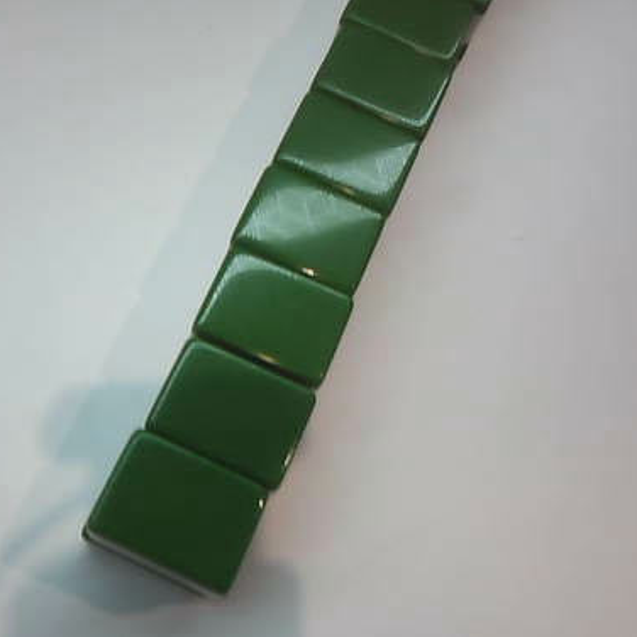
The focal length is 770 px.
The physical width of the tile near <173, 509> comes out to 0.043m.
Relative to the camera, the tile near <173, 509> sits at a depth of 0.218m.
